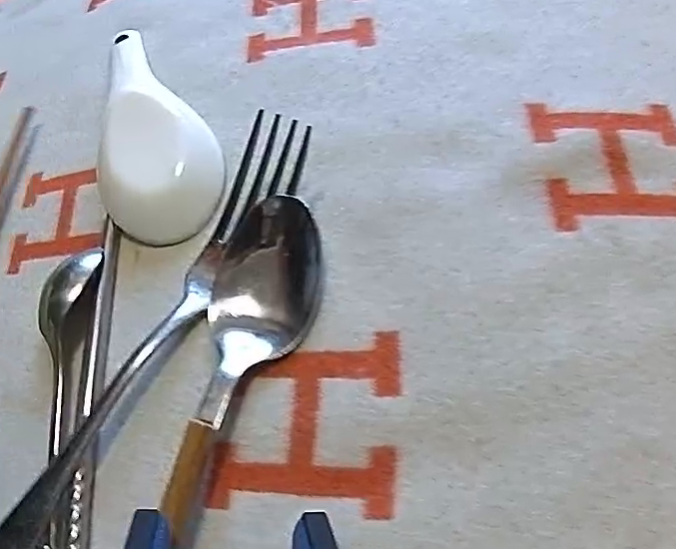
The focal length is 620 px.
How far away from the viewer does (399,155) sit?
0.573 feet

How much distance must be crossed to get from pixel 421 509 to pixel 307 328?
52 mm

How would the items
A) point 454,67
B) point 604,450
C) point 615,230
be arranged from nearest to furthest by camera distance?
point 604,450, point 615,230, point 454,67

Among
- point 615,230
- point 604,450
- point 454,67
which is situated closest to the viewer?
point 604,450

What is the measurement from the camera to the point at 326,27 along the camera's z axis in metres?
0.21

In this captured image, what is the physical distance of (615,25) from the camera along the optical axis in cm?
18.4

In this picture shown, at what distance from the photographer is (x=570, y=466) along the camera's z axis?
0.12 meters

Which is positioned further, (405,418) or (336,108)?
(336,108)

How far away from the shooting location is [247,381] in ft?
0.49

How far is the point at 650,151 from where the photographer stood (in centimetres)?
15.7

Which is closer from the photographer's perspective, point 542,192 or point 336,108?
point 542,192

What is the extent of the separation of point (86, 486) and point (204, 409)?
0.04 metres

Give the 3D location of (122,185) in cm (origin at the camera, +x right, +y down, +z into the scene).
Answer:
(-6.4, -2.9, 17.7)

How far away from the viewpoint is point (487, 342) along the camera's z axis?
142 mm

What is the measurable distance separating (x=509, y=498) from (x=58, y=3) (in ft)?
1.02

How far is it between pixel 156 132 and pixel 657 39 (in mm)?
169

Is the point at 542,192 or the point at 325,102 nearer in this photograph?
the point at 542,192

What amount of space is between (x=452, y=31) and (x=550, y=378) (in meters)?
0.12

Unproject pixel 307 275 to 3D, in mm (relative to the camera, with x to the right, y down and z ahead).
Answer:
(-8, 0, 153)

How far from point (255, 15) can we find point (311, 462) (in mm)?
172

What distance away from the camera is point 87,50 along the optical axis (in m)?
0.25

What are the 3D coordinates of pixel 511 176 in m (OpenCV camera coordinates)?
(0.048, -0.028, 0.163)

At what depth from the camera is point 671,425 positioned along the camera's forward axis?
0.12m
